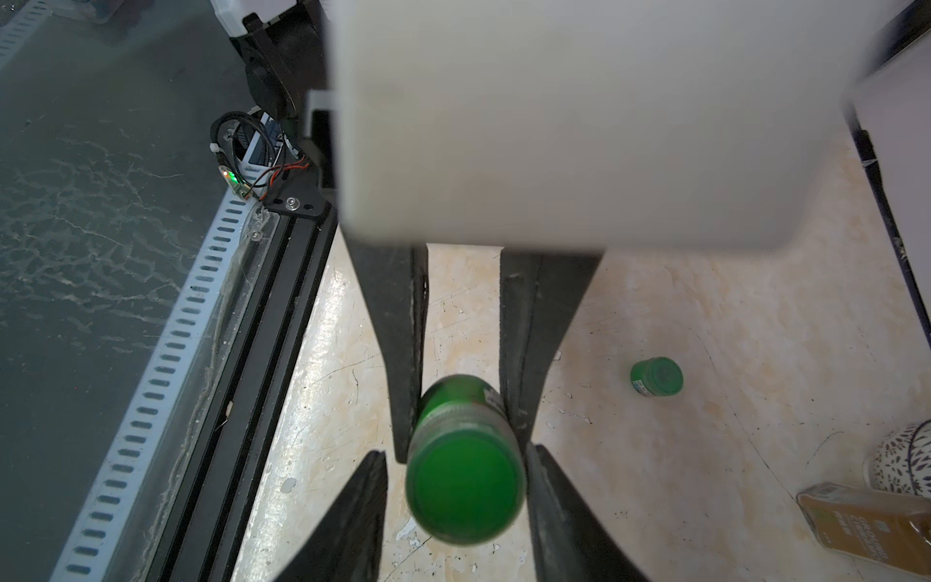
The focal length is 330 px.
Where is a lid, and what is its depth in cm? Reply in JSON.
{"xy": [664, 372], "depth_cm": 31.1}
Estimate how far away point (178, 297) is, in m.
0.333
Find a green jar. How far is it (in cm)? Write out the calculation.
Location: (467, 481)
Opposite edges: (408, 454), (523, 466)
Size in pixels = √((523 − 408)² + (466 − 454)²) = 116 px
Real size ≈ 3.1 cm
Distance = focal length × real size ÷ size in pixels = 330 × 3.1 ÷ 116 = 8.8 cm
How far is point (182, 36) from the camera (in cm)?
45.4
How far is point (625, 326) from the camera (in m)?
0.361
